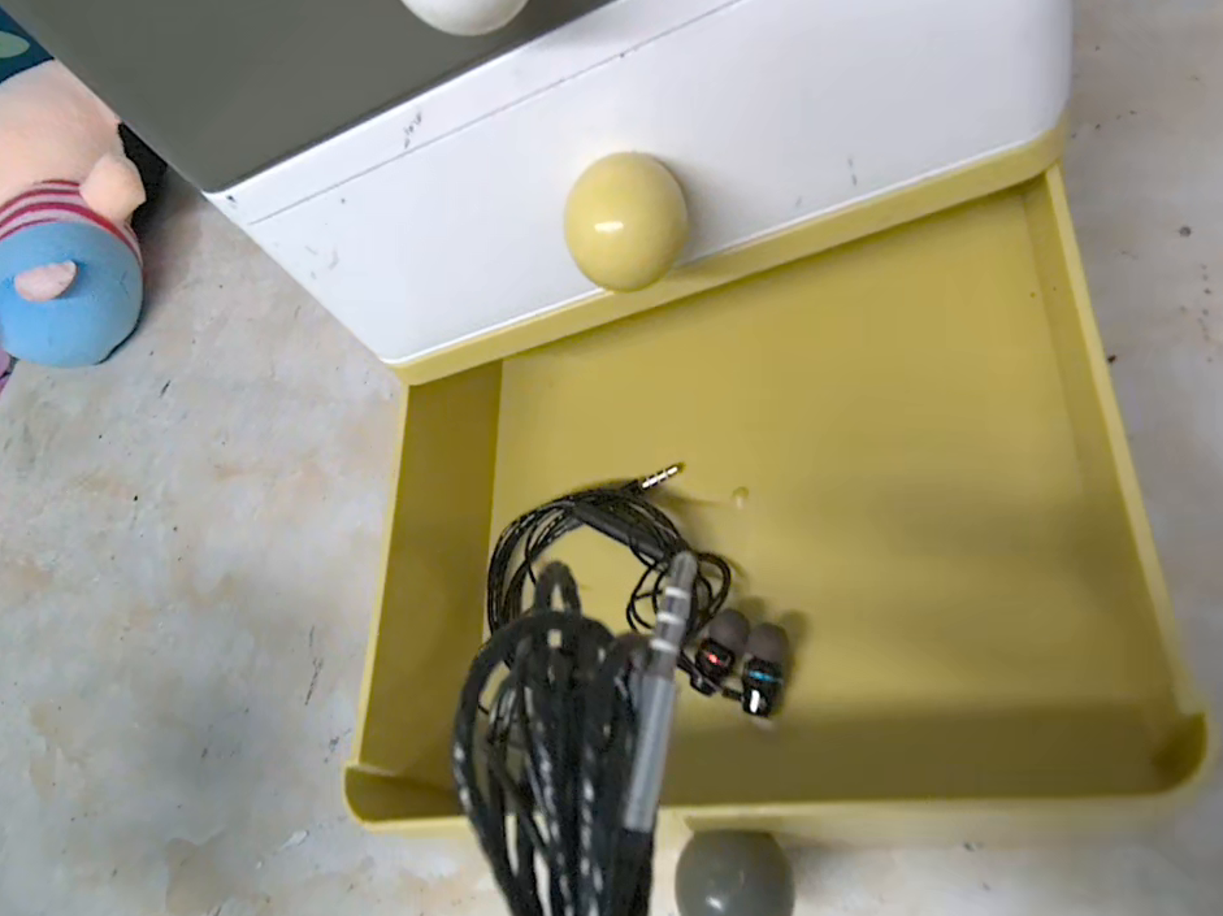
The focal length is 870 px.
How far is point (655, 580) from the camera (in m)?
0.276
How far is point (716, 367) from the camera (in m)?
0.299
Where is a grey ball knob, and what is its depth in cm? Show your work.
Pixel: (733, 867)
Edges: (676, 893), (794, 893)
Size in the image = 794 - 676 = 118 px
Physical size ≈ 2.7 cm
Depth = focal length · physical size / size in the image = 870 · 2.7 / 118 = 19.9 cm
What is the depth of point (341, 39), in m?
0.175
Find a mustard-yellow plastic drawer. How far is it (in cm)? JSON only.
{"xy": [881, 407], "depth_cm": 26.8}
